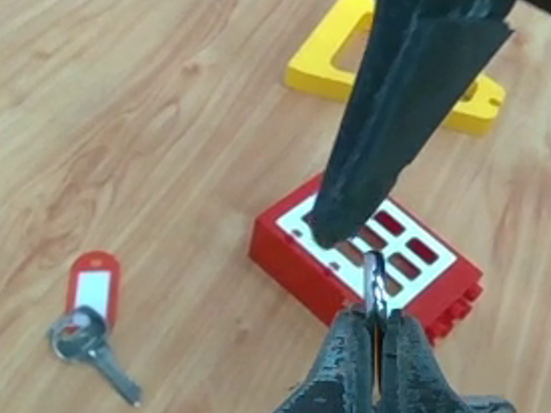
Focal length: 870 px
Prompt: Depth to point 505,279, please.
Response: 457 mm

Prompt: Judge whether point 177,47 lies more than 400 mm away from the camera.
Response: yes

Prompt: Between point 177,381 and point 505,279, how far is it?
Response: 183 mm

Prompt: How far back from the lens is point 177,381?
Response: 394 mm

